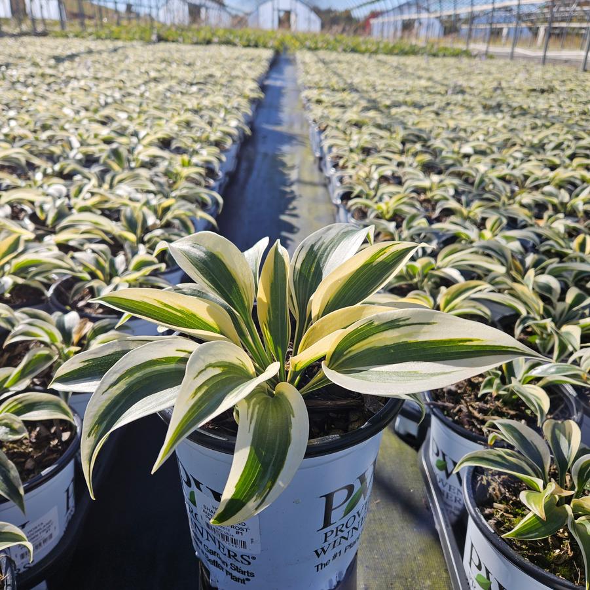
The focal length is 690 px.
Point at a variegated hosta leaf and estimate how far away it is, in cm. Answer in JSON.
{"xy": [414, 352], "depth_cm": 44.6}
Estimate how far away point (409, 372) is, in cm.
43.8
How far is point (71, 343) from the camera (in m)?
0.709
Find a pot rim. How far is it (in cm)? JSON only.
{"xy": [313, 444], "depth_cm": 47.4}
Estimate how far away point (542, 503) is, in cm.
51.5
